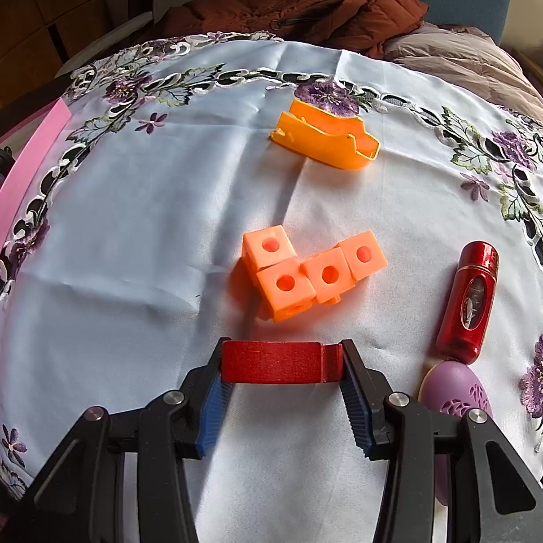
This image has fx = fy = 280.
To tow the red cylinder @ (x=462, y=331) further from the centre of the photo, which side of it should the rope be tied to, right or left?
right
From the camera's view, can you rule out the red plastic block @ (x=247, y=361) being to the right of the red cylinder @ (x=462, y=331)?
yes
